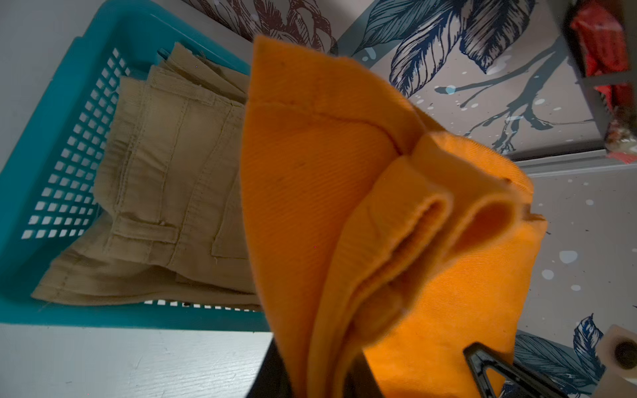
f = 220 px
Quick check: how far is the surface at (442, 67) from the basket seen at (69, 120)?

~514 mm

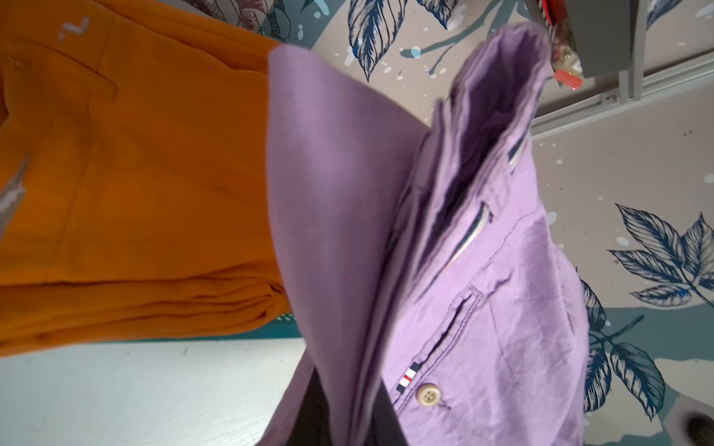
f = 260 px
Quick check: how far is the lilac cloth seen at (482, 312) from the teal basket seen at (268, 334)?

~191 mm

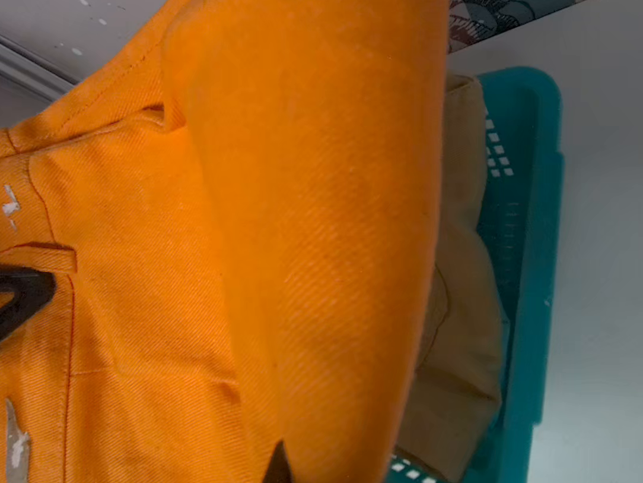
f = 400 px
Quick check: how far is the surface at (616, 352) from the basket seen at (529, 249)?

~111 mm

